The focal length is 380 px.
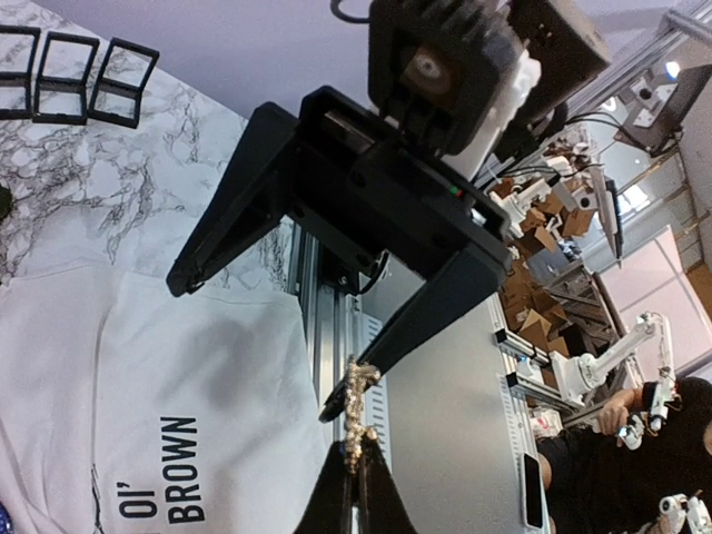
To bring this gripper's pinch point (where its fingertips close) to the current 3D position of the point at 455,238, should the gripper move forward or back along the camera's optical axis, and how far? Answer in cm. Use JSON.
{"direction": "forward", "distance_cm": 4.4}

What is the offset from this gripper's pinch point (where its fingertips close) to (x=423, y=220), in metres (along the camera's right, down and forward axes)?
(0.026, -0.068, 0.048)

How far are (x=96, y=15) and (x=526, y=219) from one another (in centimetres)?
436.8

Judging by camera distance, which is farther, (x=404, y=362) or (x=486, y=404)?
(x=486, y=404)

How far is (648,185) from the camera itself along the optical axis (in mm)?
3445

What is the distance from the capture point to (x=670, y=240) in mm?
2707

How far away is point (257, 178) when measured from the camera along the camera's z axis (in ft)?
0.438

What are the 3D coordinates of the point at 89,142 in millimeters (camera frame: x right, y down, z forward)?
(-297, -134, 343)

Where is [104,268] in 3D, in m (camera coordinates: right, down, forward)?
(-0.224, 0.006, 0.292)

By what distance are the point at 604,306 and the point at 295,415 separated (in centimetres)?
311.9

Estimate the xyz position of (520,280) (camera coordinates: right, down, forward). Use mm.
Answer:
(1532, 177, 3247)

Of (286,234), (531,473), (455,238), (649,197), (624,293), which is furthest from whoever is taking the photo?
(649,197)

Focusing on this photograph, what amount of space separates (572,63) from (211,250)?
170mm

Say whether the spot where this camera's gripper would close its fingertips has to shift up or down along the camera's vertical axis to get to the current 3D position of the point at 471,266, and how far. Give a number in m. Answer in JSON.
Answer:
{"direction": "up", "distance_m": 0.051}

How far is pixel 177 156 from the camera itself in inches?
16.97

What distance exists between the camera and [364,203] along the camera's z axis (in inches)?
6.63

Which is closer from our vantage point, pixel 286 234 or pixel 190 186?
pixel 190 186

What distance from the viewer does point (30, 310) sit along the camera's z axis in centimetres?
22.2

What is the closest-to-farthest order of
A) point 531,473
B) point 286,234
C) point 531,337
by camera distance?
1. point 286,234
2. point 531,473
3. point 531,337

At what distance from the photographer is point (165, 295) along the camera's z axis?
325mm

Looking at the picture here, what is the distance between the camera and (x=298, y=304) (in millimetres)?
451

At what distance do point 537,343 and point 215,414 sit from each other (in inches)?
109.63

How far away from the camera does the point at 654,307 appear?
8.446ft

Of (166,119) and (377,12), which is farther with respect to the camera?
(166,119)

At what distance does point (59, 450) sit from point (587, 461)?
43.32 inches

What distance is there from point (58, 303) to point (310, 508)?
0.968ft

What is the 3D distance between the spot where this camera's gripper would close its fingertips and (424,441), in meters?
0.438
